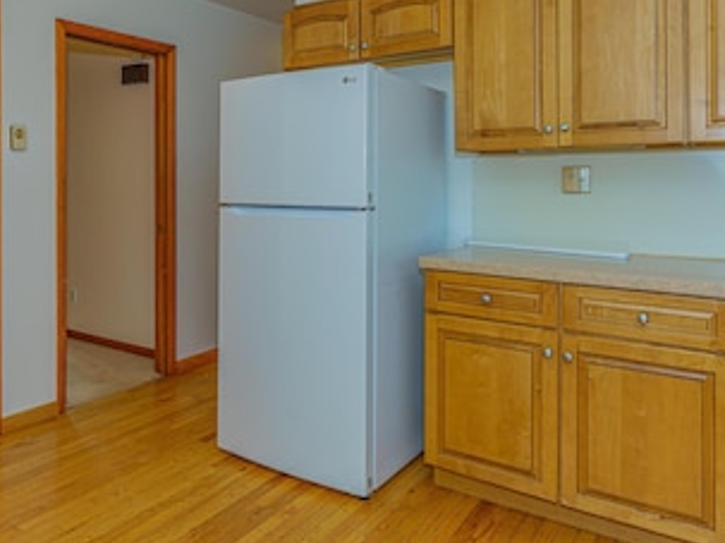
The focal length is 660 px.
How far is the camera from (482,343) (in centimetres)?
253

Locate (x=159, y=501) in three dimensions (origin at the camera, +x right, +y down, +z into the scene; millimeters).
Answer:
(-782, 850, 2540)

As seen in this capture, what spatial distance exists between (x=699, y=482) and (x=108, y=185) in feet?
12.3

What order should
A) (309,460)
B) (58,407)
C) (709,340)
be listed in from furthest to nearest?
1. (58,407)
2. (309,460)
3. (709,340)

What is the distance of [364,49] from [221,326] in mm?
1401

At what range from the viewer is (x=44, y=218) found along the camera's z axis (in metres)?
3.08

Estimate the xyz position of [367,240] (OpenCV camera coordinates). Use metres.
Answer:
(0.00, -0.13, 2.49)

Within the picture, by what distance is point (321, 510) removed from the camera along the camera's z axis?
8.40 feet

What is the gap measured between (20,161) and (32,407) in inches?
47.1

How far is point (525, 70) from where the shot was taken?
8.18 feet

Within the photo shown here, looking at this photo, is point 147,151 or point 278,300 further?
point 147,151

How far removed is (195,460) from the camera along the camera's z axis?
2903mm

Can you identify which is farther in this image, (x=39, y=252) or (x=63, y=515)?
(x=39, y=252)

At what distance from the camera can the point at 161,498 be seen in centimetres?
256

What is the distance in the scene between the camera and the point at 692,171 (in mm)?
2571

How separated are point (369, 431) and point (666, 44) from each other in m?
1.72

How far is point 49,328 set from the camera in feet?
10.4

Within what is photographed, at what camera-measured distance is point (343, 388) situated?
8.57 ft

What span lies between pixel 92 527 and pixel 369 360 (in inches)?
44.9

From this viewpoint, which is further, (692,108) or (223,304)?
(223,304)

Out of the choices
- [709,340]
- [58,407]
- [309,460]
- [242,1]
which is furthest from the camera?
[242,1]

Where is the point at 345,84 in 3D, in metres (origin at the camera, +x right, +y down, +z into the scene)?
(-0.07, -0.72, 2.43)

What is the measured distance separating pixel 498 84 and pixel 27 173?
86.6 inches
